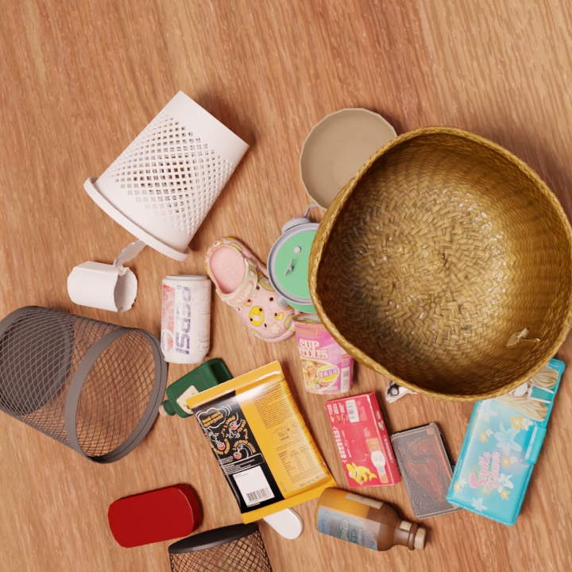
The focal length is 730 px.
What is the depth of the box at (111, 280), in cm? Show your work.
Edge pixels: (66, 281), (137, 281)
Physical span parallel to the image plane: about 11.9 cm
Span in the image = 137 - 66 = 71 px
Distance = focal length * physical span / span in the image = 730 * 11.9 / 71 = 122.4 cm
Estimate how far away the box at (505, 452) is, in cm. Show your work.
Edge pixels: (556, 358), (502, 524)
Physical span parallel to the image plane: about 23.3 cm
Span in the image = sqrt((556 - 502)^2 + (524 - 358)^2) = 175 px
Distance = focal length * physical span / span in the image = 730 * 23.3 / 175 = 97.2 cm
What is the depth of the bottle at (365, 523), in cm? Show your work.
Edge pixels: (317, 506), (425, 540)
Physical span parallel to the image plane: about 16.5 cm
Span in the image = sqrt((425 - 317)^2 + (540 - 506)^2) = 113 px
Distance = focal length * physical span / span in the image = 730 * 16.5 / 113 = 106.6 cm
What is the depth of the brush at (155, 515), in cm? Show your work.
Edge pixels: (110, 527), (201, 506)
Physical span parallel to the image plane: about 15.9 cm
Span in the image = sqrt((201 - 110)^2 + (527 - 506)^2) = 93 px
Distance = focal length * physical span / span in the image = 730 * 15.9 / 93 = 124.8 cm
